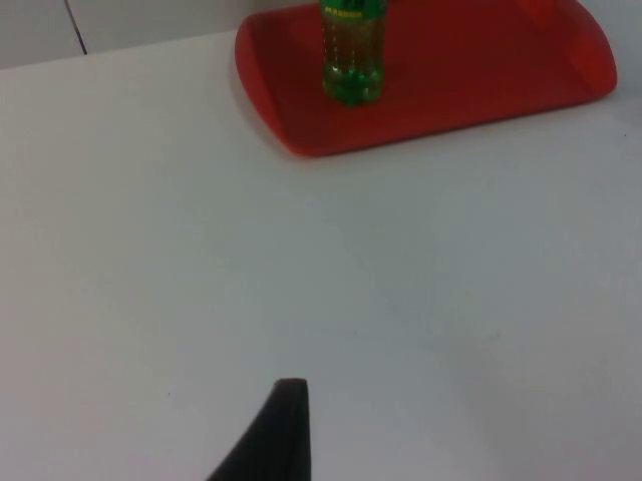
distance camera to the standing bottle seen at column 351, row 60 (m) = 0.590
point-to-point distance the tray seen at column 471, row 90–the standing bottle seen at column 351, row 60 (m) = 0.134
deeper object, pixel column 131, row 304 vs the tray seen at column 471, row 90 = tray seen at column 471, row 90
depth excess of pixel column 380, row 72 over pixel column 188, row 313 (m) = 0.144
